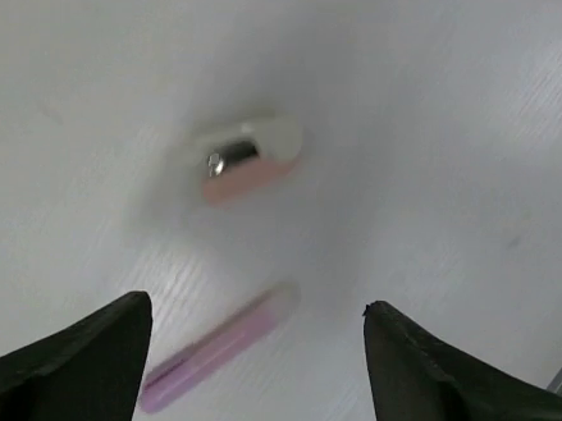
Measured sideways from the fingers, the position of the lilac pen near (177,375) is 57 mm to the left.
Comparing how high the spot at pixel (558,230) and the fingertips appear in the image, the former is higher.
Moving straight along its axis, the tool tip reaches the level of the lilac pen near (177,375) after 61 mm.
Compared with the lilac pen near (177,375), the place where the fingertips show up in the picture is higher.
